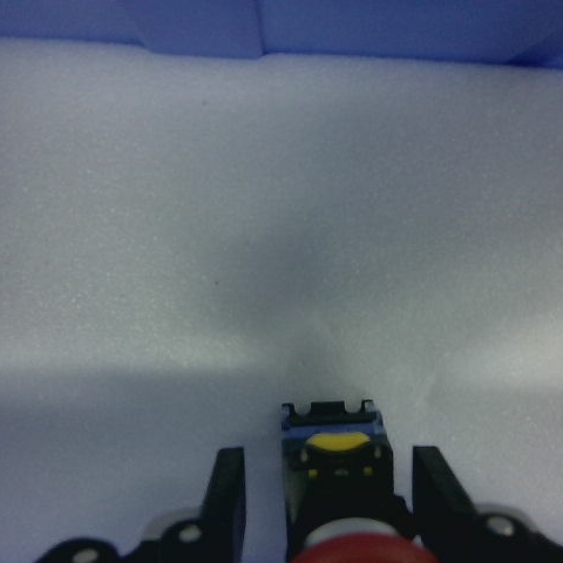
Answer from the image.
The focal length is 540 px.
In the gripper frame, what is the left/right and up/down move toward the yellow button at pixel (x=351, y=440)? (in cm) Round it. Spell it out.
Zero centimetres to the right, then two centimetres up.
Give me the range from the camera to the yellow button at pixel (x=351, y=440). (in cm) Round it. Spell it out.
Fourteen centimetres.
